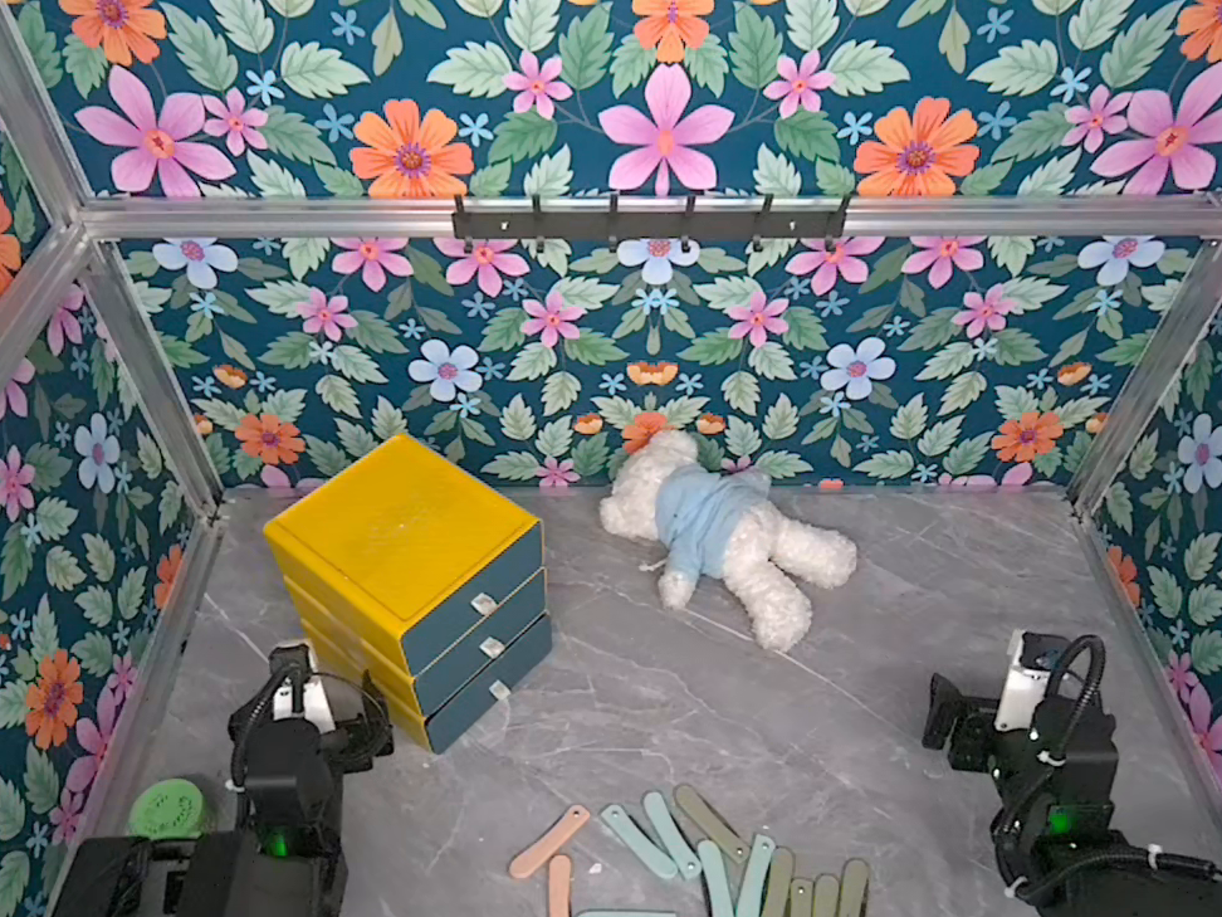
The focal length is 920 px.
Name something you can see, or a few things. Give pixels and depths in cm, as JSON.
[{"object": "mint knife centre upright", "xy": [723, 916], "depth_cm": 87.0}, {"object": "mint knife", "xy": [631, 837], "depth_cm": 92.2}, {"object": "mint knife right slanted", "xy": [758, 871], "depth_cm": 89.6}, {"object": "black hook rail", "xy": [537, 224], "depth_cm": 93.6}, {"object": "white teddy bear blue shirt", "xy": [704, 522], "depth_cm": 107.3}]
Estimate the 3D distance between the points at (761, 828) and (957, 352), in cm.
61.1
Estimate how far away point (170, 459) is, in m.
1.182
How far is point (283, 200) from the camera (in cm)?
94.1
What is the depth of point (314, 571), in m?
0.863
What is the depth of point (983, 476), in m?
1.253
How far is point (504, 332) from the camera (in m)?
1.078
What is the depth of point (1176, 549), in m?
1.089
